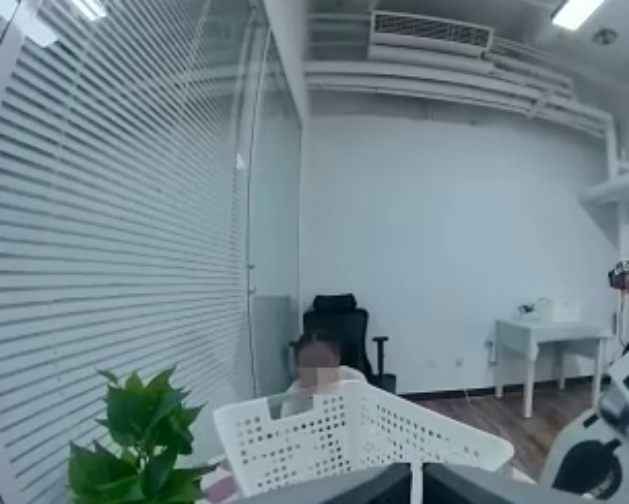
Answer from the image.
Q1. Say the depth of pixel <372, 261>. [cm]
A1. Depth: 272.5 centimeters.

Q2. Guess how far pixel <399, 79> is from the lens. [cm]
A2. Around 249.8 centimeters.

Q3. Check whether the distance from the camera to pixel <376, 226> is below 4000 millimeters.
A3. Yep.

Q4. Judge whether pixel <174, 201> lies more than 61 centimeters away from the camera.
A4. Yep.

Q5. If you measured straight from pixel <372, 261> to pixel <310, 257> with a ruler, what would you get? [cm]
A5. Around 53.8 centimeters.

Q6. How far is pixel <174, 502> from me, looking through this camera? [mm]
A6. Looks like 312 millimeters.

